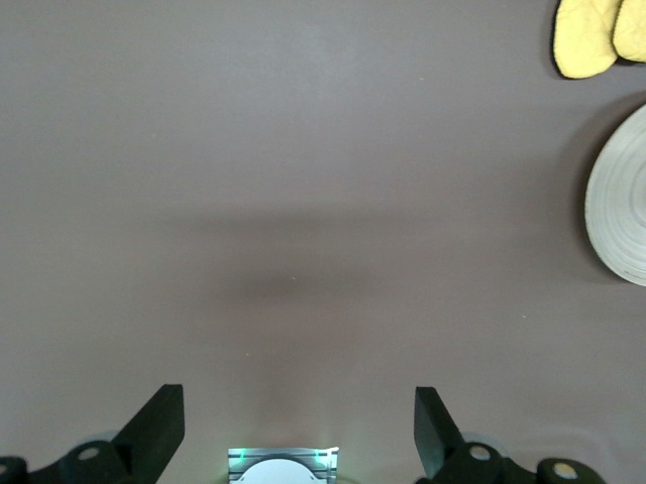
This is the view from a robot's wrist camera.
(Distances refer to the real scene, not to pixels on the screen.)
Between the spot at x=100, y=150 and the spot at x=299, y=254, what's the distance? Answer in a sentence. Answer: The actual distance between the spot at x=100, y=150 and the spot at x=299, y=254 is close to 309 millimetres.
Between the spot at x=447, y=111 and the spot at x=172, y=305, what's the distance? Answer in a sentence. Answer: The actual distance between the spot at x=447, y=111 and the spot at x=172, y=305 is close to 495 millimetres.
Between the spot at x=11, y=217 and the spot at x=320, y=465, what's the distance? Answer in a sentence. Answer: The actual distance between the spot at x=11, y=217 and the spot at x=320, y=465 is close to 640 millimetres.
